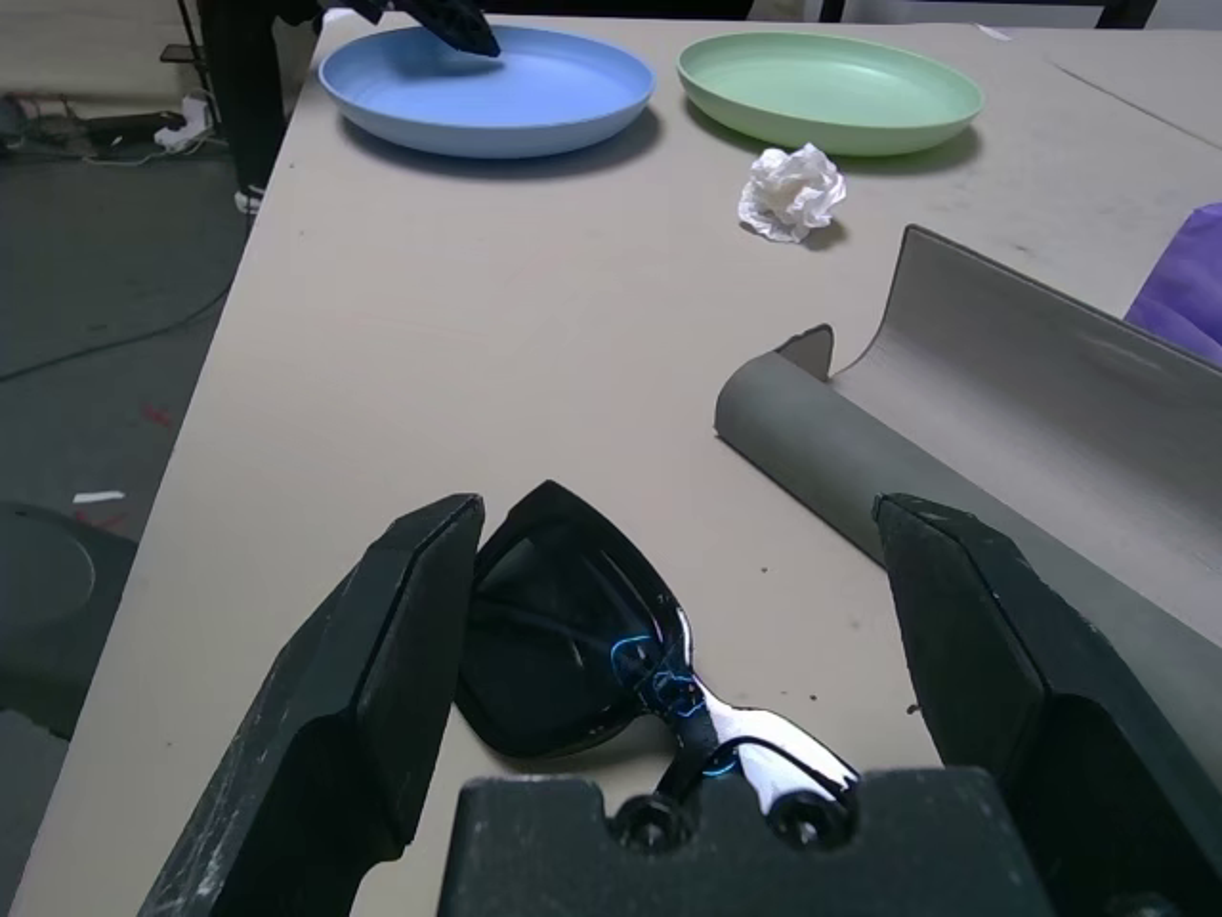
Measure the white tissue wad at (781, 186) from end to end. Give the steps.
Physical span ≈ 4.1 cm
Edge pixels: (751, 170), (830, 213)
Span in the image = √((830 − 751)² + (213 − 170)²) = 90 px
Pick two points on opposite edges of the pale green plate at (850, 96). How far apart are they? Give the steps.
Physical span ≈ 18.3 cm
Edge pixels: (681, 72), (974, 114)
Span in the image = √((974 − 681)² + (114 − 72)²) = 296 px
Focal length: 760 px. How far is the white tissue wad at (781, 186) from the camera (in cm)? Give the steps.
Depth = focal length × physical span / span in the image = 760 × 4.1 / 90 = 34.6 cm
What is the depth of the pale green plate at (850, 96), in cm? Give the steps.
Depth = focal length × physical span / span in the image = 760 × 18.3 / 296 = 47.0 cm
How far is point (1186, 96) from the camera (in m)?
0.58
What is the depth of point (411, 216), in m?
0.34
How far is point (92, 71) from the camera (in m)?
2.06
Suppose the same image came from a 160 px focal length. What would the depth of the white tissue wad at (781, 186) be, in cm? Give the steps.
Depth = focal length × physical span / span in the image = 160 × 4.1 / 90 = 7.3 cm
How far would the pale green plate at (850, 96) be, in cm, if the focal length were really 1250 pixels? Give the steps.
Depth = focal length × physical span / span in the image = 1250 × 18.3 / 296 = 77.3 cm
